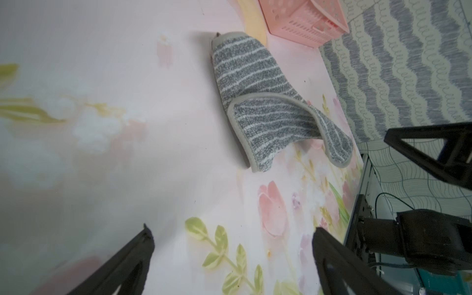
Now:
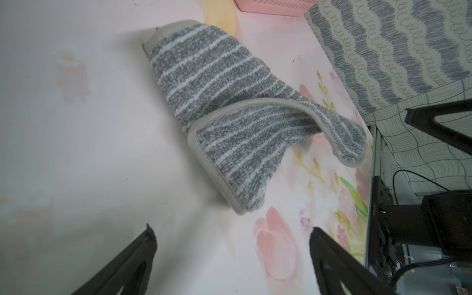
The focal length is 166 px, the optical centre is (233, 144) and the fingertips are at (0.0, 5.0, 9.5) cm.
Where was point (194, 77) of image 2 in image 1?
[239, 69]
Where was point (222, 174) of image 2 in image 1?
[247, 138]
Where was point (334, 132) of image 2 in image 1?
[328, 135]
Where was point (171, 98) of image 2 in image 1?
[222, 79]
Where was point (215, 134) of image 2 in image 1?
[245, 111]
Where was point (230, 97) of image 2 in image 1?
[257, 91]
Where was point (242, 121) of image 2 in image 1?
[263, 108]
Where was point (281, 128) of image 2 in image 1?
[289, 124]
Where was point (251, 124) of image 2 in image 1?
[268, 113]
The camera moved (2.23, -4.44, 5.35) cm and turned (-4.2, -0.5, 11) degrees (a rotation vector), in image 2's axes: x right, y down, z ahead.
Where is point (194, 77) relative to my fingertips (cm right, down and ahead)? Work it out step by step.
Match in image 1: (239, 69)
Lens distortion: small
Corrected for the turn = (239, 69) rotated by (4.2, 0.5, -11) degrees = (225, 54)
Disparity in x = 225 - 194 = 31 px
Pixels from centre = 225 - 233 = -8 px
Depth = (focal length * move right - pixels from centre * move ahead) / disparity = (166 * 2.23 - (-8) * 5.35) / 31 = (370.18 - (-42.8)) / 31 = 412.98 / 31 = 13.3 cm
Right of the camera ≈ -3.2 cm
Down from the camera ≈ -5.0 cm
Offset = (right, down, depth) - fingertips = (-3.2, -5.0, 13.3) - (0.0, 5.0, 9.5) = (-3.2, -10.0, 3.8) cm
Would closing now pinch that exact spot? no
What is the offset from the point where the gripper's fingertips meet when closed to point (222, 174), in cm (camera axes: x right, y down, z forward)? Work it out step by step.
Match in image 1: (247, 138)
Lens distortion: small
Corrected for the turn = (247, 138) rotated by (4.2, 0.5, -11) degrees = (246, 123)
Disparity in y = 123 - 174 = -51 px
Pixels from centre = 123 - 144 = -21 px
Depth = (focal length * move down - pixels from centre * move ahead) / disparity = (166 * (-4.44) - (-21) * 5.35) / (-51) = (-737.04 - (-112.35)) / (-51) = -624.69 / (-51) = 12.2 cm
Right of the camera = (x - centre x) * depth / focal length = (222 - 233) * 12.2 / 166 = -0.8 cm
Down from the camera = (y - centre y) * depth / focal length = (174 - 144) * 12.2 / 166 = 2.2 cm
Offset = (right, down, depth) - fingertips = (-0.8, 2.2, 12.2) - (0.0, 5.0, 9.5) = (-0.8, -2.8, 2.7) cm
Would closing now pinch that exact spot? no
